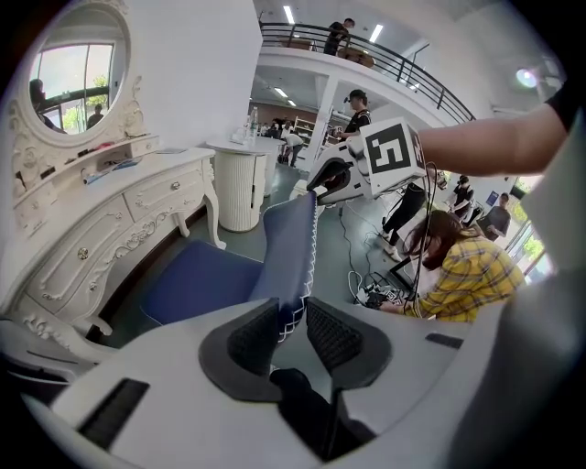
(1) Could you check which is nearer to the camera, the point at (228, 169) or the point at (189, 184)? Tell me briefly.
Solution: The point at (189, 184), by the look of it.
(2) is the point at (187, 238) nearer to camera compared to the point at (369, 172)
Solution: no
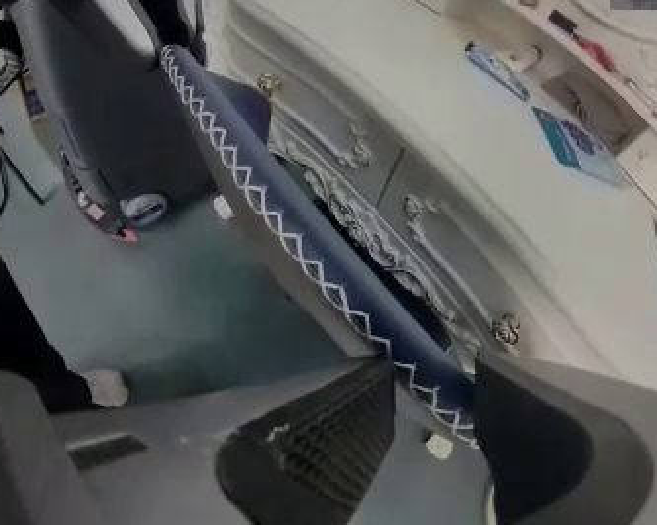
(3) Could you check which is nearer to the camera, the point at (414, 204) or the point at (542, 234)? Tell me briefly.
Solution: The point at (542, 234), by the look of it.
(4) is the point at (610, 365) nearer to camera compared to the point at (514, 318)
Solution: yes
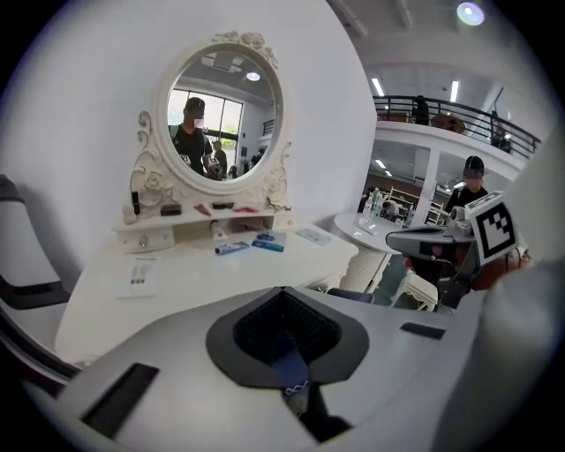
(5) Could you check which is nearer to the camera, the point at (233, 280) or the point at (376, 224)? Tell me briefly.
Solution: The point at (233, 280), by the look of it.
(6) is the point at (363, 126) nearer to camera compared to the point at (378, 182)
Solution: yes
